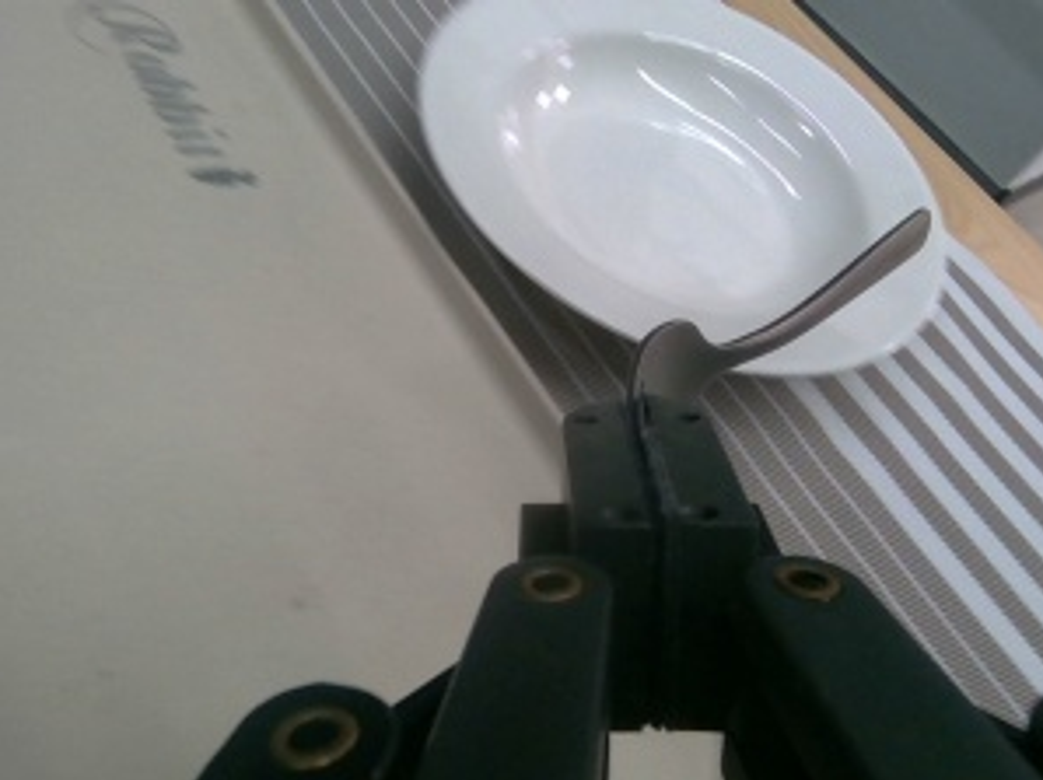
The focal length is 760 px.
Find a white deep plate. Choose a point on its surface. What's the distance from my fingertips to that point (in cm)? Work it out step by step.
Where the fingertips would meet: at (622, 463), depth ≈ 11.2 cm
White deep plate: at (673, 166), depth ≈ 31.2 cm
Forward = object depth - fingertip depth = 31.2 - 11.2 = 20.0 cm
Right of the fingertips ≈ 3.7 cm
Down from the fingertips ≈ -11.0 cm
Straight-line distance = √(forward² + right² + down²) = √(20.0² + 3.7² + (-11.0)²) = 23.1 cm
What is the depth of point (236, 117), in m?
0.268
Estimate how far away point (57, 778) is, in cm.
16.0
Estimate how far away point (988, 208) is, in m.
0.401
